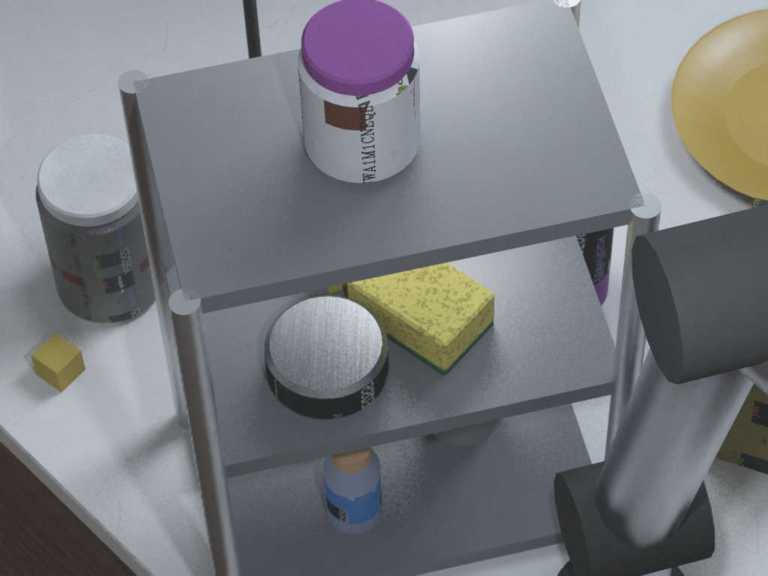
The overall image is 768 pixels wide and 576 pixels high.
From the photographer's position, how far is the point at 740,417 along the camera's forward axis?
1.841 metres

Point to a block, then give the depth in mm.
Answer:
[58,362], 1931 mm

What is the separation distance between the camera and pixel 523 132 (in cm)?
156.0

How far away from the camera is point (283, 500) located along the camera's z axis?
1.868 m

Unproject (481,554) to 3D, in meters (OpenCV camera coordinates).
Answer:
(0.073, 0.201, 1.844)

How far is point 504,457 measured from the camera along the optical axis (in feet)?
6.184

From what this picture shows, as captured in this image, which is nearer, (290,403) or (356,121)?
(356,121)

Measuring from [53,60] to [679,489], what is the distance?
0.846m

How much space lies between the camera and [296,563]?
6.024 ft

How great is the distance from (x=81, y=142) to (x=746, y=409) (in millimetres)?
554

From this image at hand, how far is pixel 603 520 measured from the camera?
1636 mm

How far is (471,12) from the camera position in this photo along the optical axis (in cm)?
216.9

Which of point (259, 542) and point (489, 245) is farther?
point (259, 542)

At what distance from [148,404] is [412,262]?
48.5 cm

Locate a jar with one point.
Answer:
(359, 91)

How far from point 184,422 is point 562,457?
0.298 m

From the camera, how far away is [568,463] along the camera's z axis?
188.1 cm

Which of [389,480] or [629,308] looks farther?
[389,480]

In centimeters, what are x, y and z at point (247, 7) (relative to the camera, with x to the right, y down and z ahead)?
(-10.2, -20.9, 182.0)
